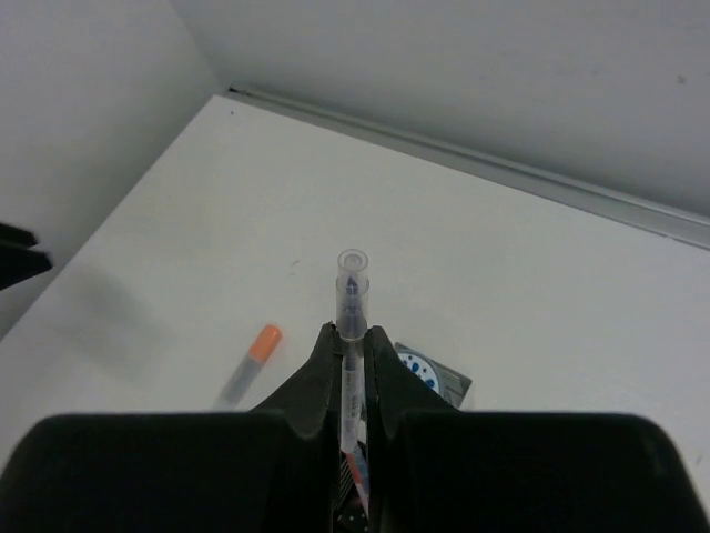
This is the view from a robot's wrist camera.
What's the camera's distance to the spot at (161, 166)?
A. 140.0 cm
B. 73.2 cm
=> B
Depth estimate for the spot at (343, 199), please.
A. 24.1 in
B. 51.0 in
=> A
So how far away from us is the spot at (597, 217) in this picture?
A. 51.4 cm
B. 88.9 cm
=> A
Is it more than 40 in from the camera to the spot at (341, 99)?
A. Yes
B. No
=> B
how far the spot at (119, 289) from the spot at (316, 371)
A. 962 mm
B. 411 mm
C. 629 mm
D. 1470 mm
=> C
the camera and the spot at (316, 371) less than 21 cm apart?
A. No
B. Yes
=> B
